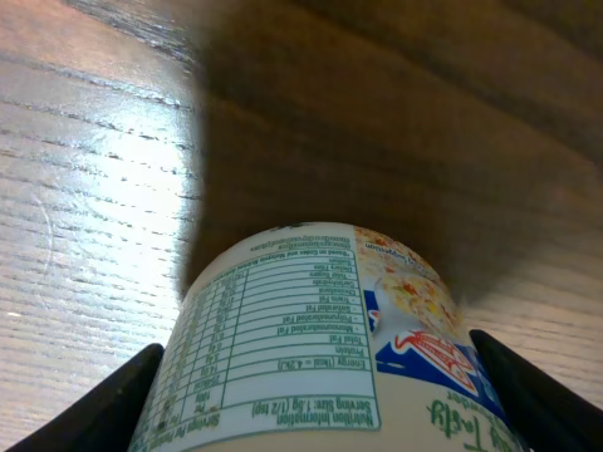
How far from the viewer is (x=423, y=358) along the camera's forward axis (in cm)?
6.3

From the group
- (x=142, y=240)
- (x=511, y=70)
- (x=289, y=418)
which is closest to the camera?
(x=289, y=418)

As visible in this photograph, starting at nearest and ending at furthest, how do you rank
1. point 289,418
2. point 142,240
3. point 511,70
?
point 289,418 < point 511,70 < point 142,240

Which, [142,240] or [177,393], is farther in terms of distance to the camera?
[142,240]

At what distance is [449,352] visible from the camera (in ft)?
0.223

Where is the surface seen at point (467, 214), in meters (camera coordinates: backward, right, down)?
(-0.090, 0.037, -0.003)

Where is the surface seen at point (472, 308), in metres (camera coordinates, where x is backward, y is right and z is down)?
(-0.104, 0.044, 0.021)

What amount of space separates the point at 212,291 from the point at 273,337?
2.1 cm

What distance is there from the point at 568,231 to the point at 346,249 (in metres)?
0.054

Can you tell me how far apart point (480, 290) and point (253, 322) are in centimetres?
6.3

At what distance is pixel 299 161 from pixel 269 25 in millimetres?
26

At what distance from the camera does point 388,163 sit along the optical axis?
8.4cm

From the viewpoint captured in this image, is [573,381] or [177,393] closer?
[177,393]

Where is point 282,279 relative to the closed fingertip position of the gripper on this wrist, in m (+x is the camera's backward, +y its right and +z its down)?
(0.021, -0.005, -0.025)

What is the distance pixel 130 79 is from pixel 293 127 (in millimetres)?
32

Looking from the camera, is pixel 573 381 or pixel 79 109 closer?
pixel 79 109

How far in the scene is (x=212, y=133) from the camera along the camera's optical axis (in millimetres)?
81

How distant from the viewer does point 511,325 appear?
10.8cm

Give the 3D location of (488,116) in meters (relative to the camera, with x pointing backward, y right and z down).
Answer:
(-0.078, 0.036, -0.021)

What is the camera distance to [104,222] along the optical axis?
0.302 feet

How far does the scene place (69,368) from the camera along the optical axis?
11.8 centimetres

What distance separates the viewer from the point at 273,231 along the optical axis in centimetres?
9.0

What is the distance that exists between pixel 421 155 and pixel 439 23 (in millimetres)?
24

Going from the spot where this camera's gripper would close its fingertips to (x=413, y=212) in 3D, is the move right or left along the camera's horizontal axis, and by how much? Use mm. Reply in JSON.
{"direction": "right", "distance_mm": 23}

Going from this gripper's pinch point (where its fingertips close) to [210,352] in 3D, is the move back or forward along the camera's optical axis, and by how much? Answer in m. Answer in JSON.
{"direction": "back", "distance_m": 0.030}

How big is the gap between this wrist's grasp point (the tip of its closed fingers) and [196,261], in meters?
0.037

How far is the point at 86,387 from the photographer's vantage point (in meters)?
0.123
